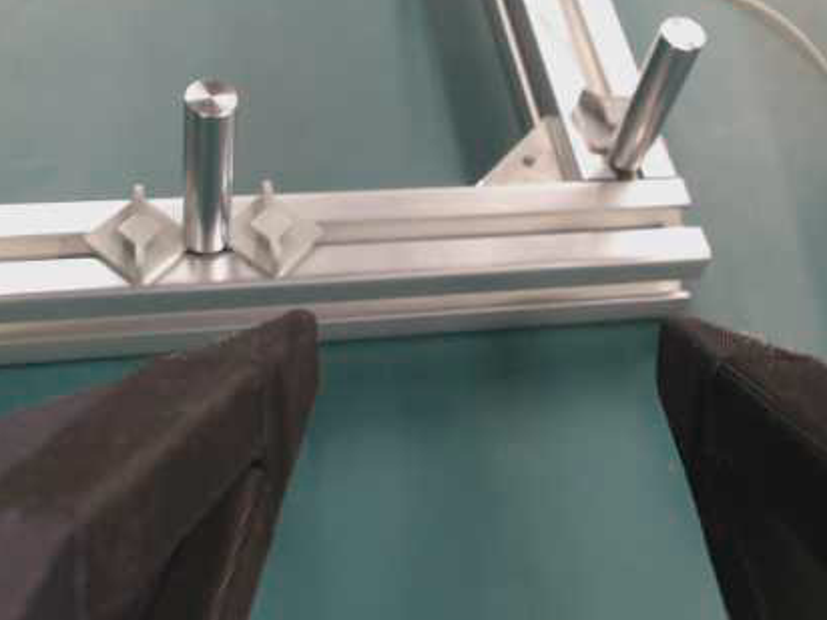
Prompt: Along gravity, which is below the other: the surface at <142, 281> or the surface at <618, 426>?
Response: The surface at <618, 426>.

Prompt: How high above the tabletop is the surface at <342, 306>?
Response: 0.7 inches.

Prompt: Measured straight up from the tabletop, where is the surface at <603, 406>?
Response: 0.0 inches.

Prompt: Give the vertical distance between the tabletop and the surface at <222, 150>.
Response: 2.8 inches.

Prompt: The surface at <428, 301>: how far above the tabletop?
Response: 0.6 inches.

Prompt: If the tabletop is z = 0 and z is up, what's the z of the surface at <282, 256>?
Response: 1.3 inches.

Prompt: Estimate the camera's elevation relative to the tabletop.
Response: 11.9 inches.

